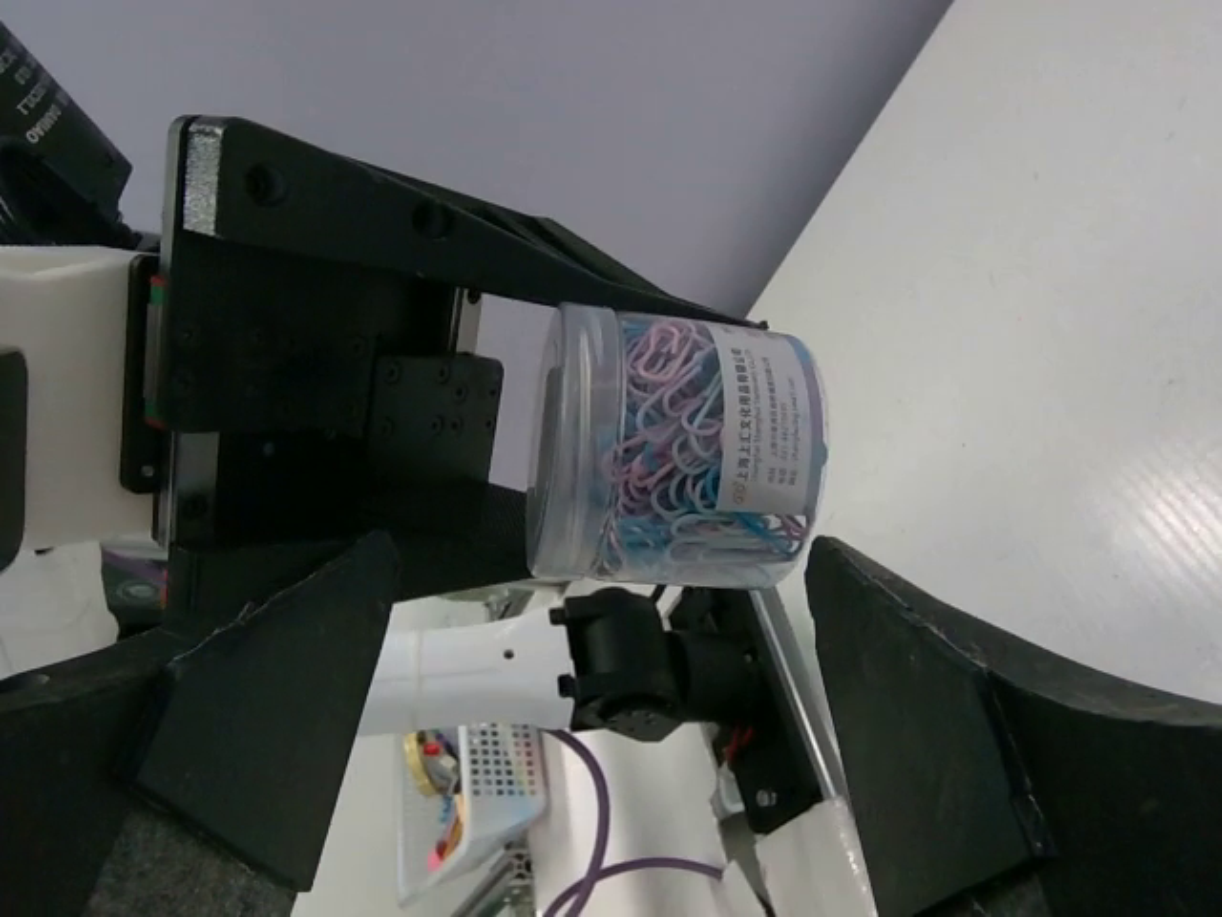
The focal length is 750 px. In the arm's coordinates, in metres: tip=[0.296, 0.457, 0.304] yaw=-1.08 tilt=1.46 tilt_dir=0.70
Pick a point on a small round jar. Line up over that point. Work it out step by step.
Small round jar: pixel (676, 476)
Going straight down, the gripper lands at: (599, 548)
Error right in the picture ≈ 0.019 m
Error up in the picture ≈ 0.009 m
Picture right, in the arm's axes = (cos(yaw), sin(yaw)) = (cos(-1.08), sin(-1.08)) = (0.471, -0.882)
Picture up, in the arm's axes = (-sin(yaw), cos(yaw)) = (0.882, 0.471)
Move = error right · picture right + error up · picture up = 0.019 · (0.471, -0.882) + 0.009 · (0.882, 0.471) = (0.017, -0.013) m
Goal = tip + move = (0.296, 0.457) + (0.017, -0.013) = (0.313, 0.444) m
Length of the move = √(0.017² + (-0.013)²) = 0.021 m
Already lined up (within 0.02 m)? 0.021 ≥ 0.02, so no
